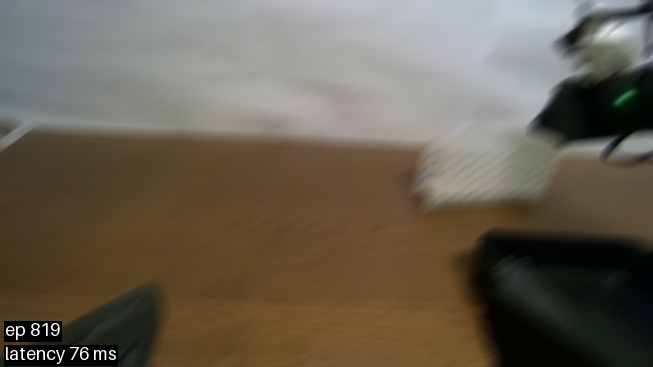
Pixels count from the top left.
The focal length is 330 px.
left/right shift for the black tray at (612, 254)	Right by 30 centimetres.
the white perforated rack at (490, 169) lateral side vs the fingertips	Right.
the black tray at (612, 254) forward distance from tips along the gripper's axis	22 centimetres.
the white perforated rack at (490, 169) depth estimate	44 centimetres.
